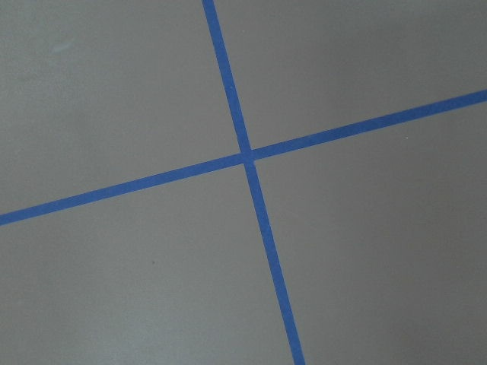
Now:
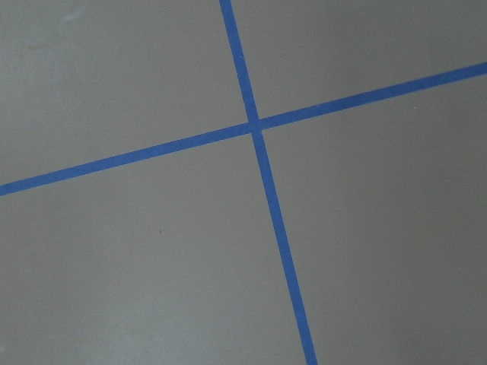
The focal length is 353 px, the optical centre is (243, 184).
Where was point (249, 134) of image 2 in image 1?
[242, 165]
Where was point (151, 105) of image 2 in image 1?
[142, 136]
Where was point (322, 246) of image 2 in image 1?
[316, 276]
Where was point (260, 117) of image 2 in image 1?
[253, 148]
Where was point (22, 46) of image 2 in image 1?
[11, 77]
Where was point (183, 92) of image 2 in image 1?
[175, 123]
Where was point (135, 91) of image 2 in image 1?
[126, 122]
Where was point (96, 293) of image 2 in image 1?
[90, 324]
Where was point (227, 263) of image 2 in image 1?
[221, 293]
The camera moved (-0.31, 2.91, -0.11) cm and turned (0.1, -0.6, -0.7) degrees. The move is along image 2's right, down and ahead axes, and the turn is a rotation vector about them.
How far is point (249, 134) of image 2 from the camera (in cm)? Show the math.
Match in image 1: (242, 165)
Lens distortion: small
Without the rotation = (242, 165) rotated by (-0.1, 0.6, 0.7) degrees = (246, 166)
Parallax in y = 166 - 134 = 32 px
Pixels from centre = 166 - 184 = -18 px
Depth = (focal length * move down - pixels from centre * move ahead) / parallax = (353 * 2.91 - (-18) * (-0.11)) / 32 = (1027.23 - 1.98) / 32 = 1025.25 / 32 = 32.0 cm
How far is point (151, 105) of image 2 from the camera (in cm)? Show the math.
Match in image 1: (142, 136)
Lens distortion: small
Without the rotation = (142, 136) rotated by (-0.1, 0.6, 0.7) degrees = (147, 136)
Parallax in y = 136 - 105 = 31 px
Pixels from centre = 136 - 184 = -48 px
Depth = (focal length * move down - pixels from centre * move ahead) / parallax = (353 * 2.91 - (-48) * (-0.11)) / 31 = (1027.23 - 5.28) / 31 = 1021.95 / 31 = 33.0 cm
